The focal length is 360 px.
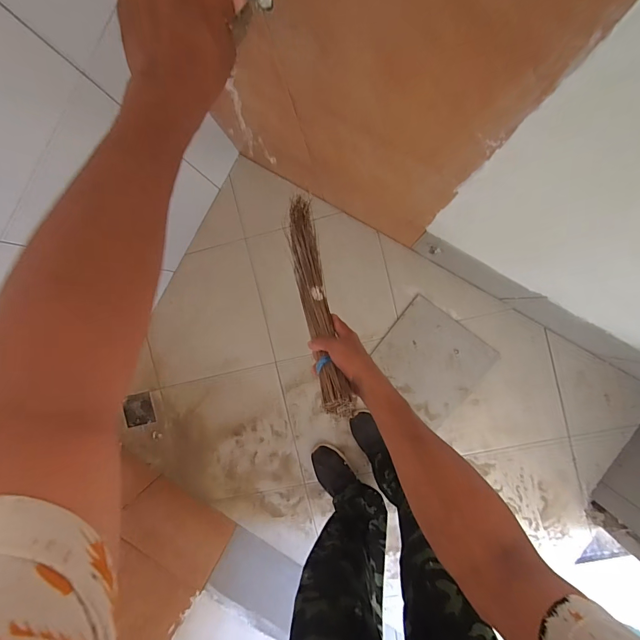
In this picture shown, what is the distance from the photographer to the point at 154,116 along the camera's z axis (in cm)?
25.9

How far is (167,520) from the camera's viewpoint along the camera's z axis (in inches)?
46.52

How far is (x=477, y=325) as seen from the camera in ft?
3.739

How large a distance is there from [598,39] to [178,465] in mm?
1479

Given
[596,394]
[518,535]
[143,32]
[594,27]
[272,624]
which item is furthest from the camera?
[596,394]

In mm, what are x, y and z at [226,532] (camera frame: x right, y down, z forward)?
(-337, 763, 1280)

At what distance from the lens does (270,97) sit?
60.5 centimetres

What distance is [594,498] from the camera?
1141mm

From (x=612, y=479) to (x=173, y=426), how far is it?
4.820ft

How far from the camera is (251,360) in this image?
4.131 feet

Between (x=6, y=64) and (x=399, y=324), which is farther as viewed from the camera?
(x=399, y=324)

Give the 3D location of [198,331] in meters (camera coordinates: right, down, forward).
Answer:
(-0.443, 0.042, 1.296)

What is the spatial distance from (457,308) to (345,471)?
639 millimetres

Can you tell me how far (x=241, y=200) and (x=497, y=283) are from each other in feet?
2.870

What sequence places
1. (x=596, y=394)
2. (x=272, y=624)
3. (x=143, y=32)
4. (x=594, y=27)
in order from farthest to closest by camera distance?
(x=596, y=394) > (x=272, y=624) > (x=143, y=32) > (x=594, y=27)

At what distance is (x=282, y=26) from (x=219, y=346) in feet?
3.403

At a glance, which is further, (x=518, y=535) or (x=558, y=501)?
(x=558, y=501)

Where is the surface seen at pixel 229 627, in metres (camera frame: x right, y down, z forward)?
(-0.237, 0.801, 0.929)

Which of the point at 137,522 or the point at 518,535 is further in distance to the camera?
the point at 137,522

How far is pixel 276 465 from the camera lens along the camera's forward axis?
49.94 inches

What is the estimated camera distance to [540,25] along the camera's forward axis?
238 mm

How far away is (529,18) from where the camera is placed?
0.238 meters

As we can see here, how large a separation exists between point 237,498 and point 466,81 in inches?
54.27
